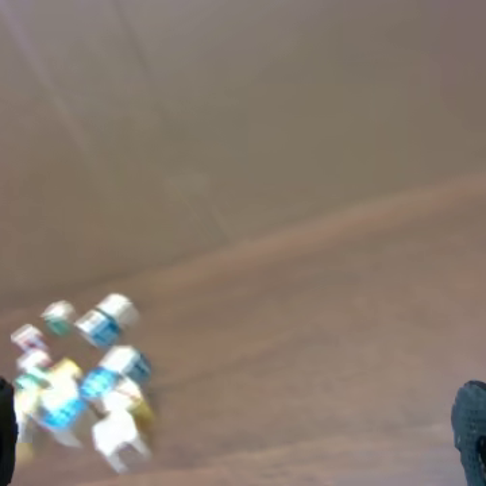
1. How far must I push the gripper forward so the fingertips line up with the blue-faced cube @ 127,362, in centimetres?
28.2 cm
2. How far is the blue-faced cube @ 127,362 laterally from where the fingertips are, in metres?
0.121 m to the left
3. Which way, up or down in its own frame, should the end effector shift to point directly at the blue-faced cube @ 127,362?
down
